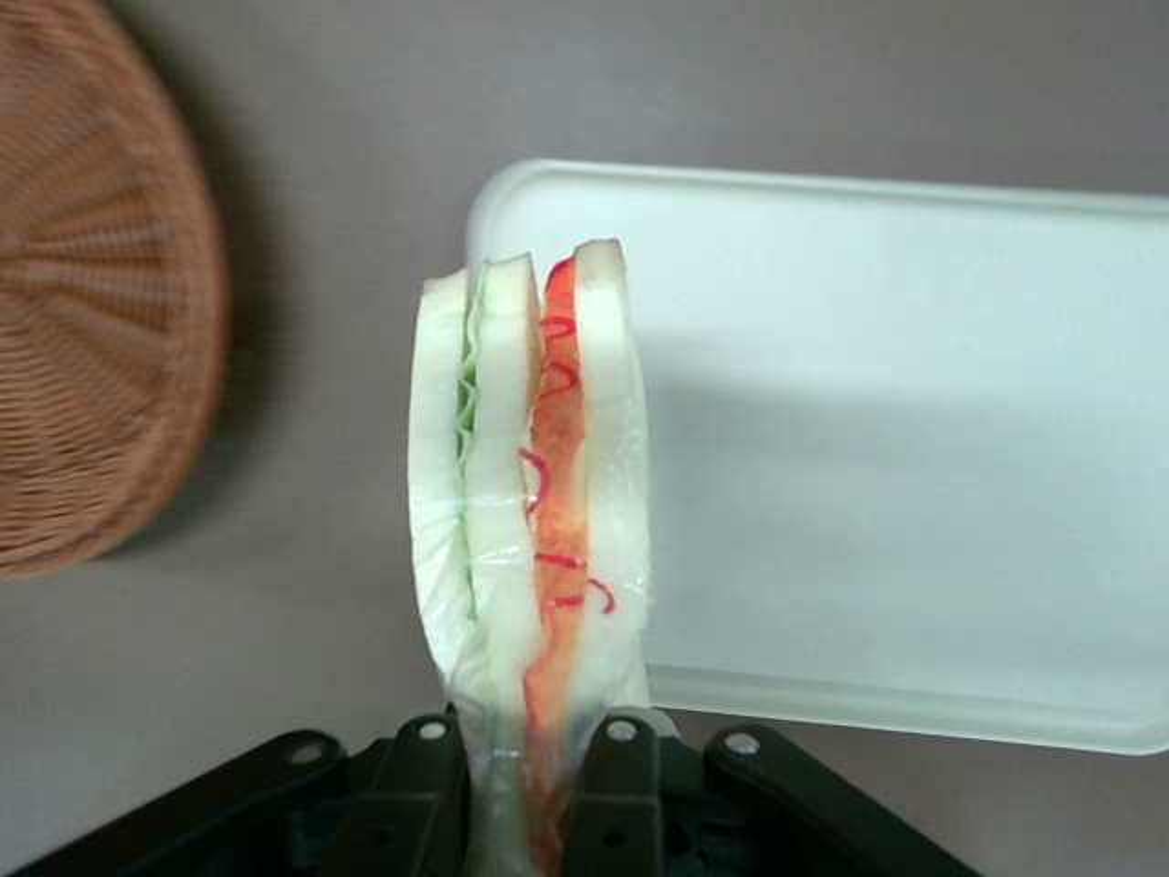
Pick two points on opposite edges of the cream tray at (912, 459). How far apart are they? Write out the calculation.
Physical span ~ 27.3 cm
Edges: (804, 720), (837, 180)
Span in the image = sqrt((837 - 804)**2 + (720 - 180)**2) = 541 px
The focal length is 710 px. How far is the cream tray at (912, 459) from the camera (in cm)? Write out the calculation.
Depth = focal length * physical span / span in the image = 710 * 27.3 / 541 = 35.8 cm
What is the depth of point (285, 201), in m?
0.328
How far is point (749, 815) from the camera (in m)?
0.099
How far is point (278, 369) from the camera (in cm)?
35.0
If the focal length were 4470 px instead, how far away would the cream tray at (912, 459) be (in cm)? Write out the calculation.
Depth = focal length * physical span / span in the image = 4470 * 27.3 / 541 = 225.6 cm
